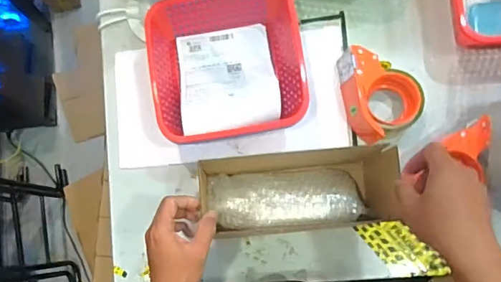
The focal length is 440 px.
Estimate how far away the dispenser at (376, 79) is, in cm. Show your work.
Endpoints: (365, 48), (365, 143)
Physical size ≈ 15.0 cm
Size in pixels = 143 - 48 = 95 px
Depth = focal length * physical size / size in pixels = 440 * 15.0 / 95 = 69.5 cm
